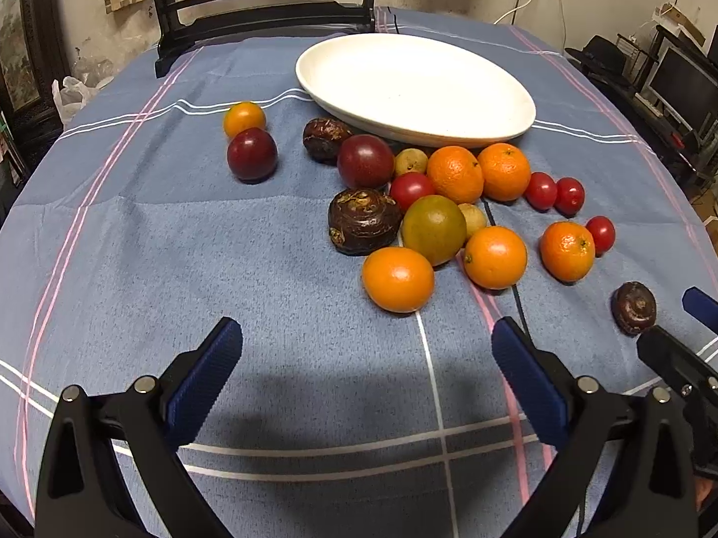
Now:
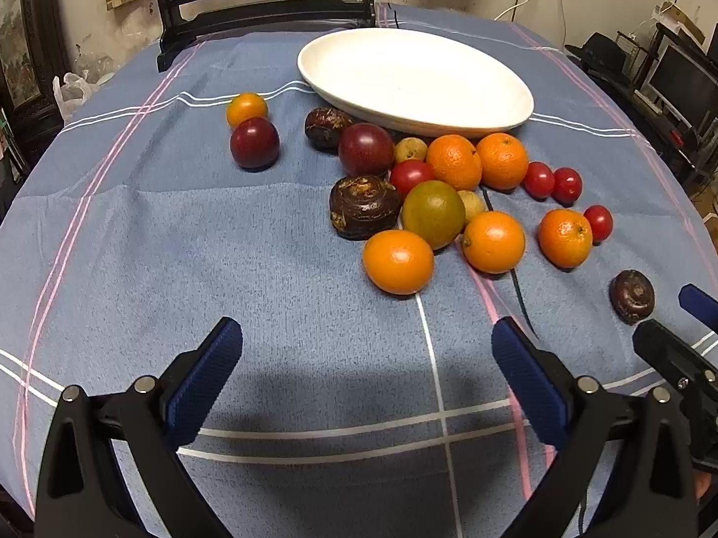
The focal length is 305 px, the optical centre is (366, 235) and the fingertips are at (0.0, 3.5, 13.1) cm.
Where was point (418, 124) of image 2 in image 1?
[418, 135]
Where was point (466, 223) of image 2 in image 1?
[468, 238]
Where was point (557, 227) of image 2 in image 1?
[559, 240]
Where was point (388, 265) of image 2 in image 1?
[387, 283]
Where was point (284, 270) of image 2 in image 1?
[282, 286]
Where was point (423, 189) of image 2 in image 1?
[424, 205]
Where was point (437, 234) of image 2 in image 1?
[438, 250]
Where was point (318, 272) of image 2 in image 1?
[316, 289]
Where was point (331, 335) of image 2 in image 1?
[331, 353]
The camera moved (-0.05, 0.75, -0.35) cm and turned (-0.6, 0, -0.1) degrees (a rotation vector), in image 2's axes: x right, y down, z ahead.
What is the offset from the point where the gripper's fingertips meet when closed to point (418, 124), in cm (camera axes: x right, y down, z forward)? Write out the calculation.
Same point in image 1: (418, 135)
Lens distortion: small
Without the rotation = (418, 135) rotated by (0.6, 0, 0.1) degrees = (418, 132)
Parallax in y = 132 - 124 = 8 px, too small to triangulate
Depth ≈ 21.6 cm
Right of the camera ≈ 3.9 cm
Down from the camera ≈ -8.4 cm
From the fingertips = (right, down, depth) - fingertips = (3.9, -8.4, 21.6) - (0.0, 3.5, 13.1) = (3.9, -11.9, 8.5) cm
If I closed now, would that point be between the fingertips? no
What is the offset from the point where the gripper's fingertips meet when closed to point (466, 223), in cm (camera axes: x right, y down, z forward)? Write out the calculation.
Same point in image 1: (468, 238)
Lens distortion: too large to triangulate
Depth ≈ 18.7 cm
Right of the camera ≈ 6.4 cm
Down from the camera ≈ -0.8 cm
From the fingertips = (right, down, depth) - fingertips = (6.4, -0.8, 18.7) - (0.0, 3.5, 13.1) = (6.4, -4.3, 5.6) cm
If I closed now, would that point be between the fingertips? no
